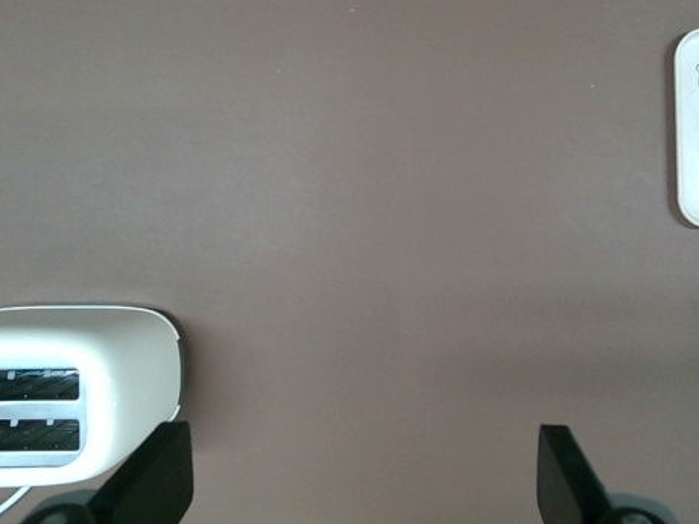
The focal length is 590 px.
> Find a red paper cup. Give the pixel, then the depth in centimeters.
not in the image
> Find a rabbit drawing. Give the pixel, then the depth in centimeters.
rabbit drawing not visible
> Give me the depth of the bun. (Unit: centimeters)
no bun visible
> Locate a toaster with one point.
[47, 381]
